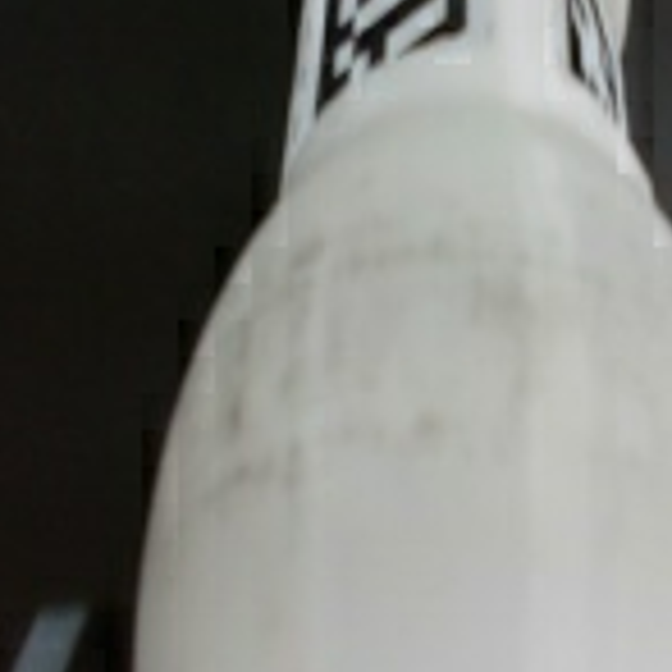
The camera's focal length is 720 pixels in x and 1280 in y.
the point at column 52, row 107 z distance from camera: 15 centimetres
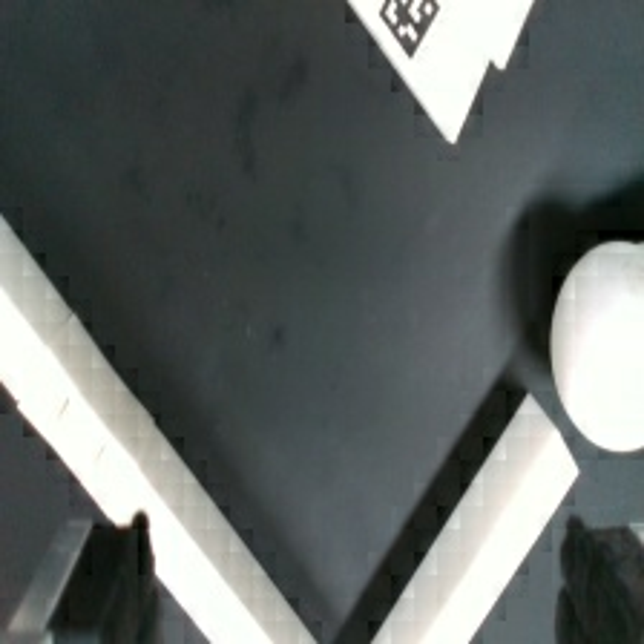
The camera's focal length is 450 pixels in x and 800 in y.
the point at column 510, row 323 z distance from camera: 26 centimetres
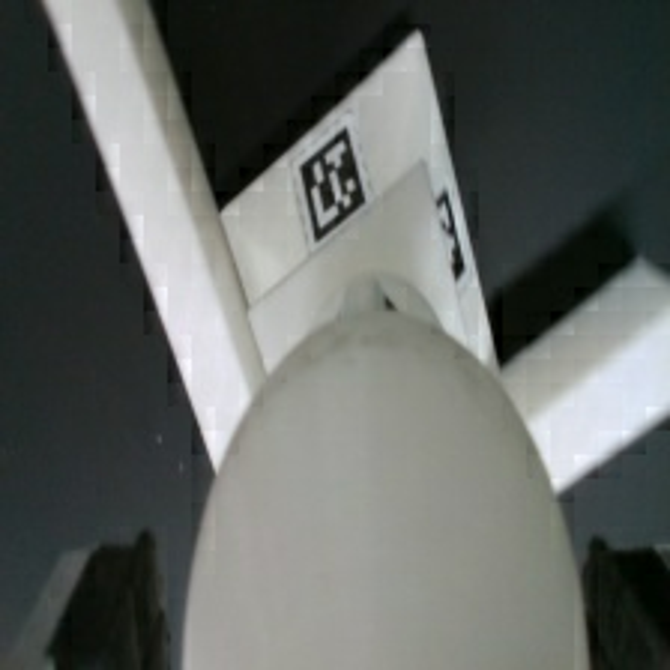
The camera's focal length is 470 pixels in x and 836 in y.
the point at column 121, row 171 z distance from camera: 16 centimetres
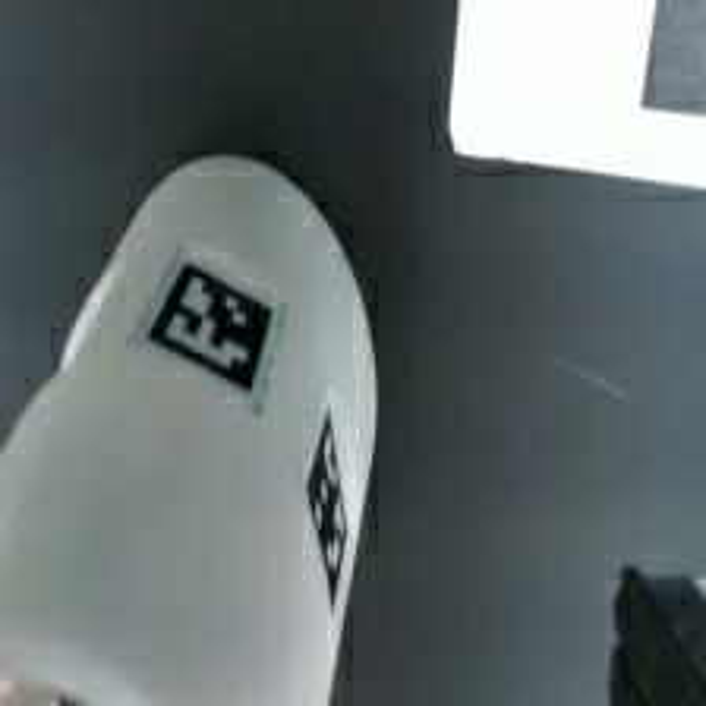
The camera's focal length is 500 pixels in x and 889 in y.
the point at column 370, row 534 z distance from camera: 17 centimetres
